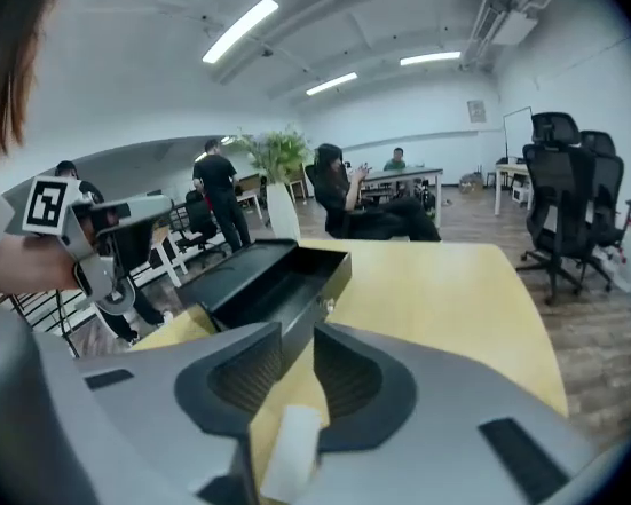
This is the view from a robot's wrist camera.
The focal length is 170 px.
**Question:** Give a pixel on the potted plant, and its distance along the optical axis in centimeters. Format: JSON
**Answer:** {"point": [279, 195], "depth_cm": 42}

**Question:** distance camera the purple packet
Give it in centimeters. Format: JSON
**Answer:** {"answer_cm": null}

